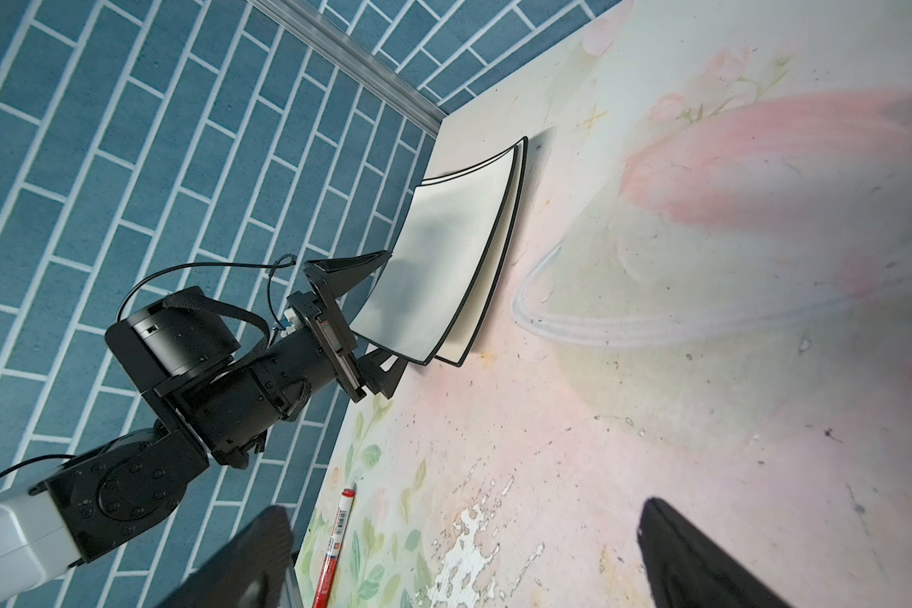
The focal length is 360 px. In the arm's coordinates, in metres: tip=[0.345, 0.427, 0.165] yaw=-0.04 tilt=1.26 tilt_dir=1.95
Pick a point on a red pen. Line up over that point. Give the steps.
Red pen: pixel (335, 545)
Going straight down, the gripper lands at: (702, 542)
Offset right in the picture ≈ -0.415 m
Offset up in the picture ≈ 0.018 m
Picture right, in the arm's axes = (cos(yaw), sin(yaw)) = (cos(-0.04), sin(-0.04)) = (0.999, -0.040)
Picture up, in the arm's axes = (-sin(yaw), cos(yaw)) = (0.040, 0.999)
Move = offset right × picture right + offset up × picture up = -0.415 × (0.999, -0.040) + 0.018 × (0.040, 0.999) = (-0.414, 0.035) m
Target = tip + move = (0.345, 0.427) + (-0.414, 0.035) = (-0.069, 0.462) m
Length of the move = √((-0.414)² + 0.035²) = 0.415 m
Lined up before moving (within 0.02 m)? 0.415 ≥ 0.02, so no
